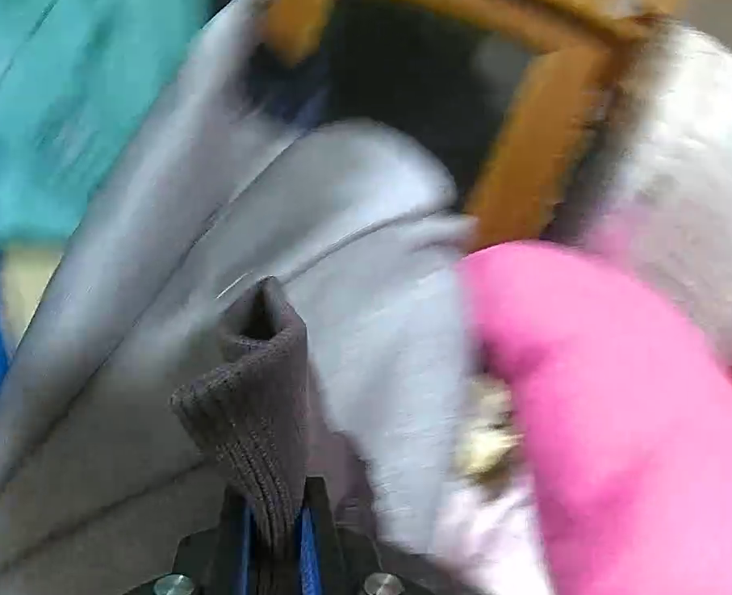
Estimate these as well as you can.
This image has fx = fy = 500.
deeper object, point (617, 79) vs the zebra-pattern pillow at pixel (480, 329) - No zebra-pattern pillow visible
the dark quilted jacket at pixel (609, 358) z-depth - No dark quilted jacket visible
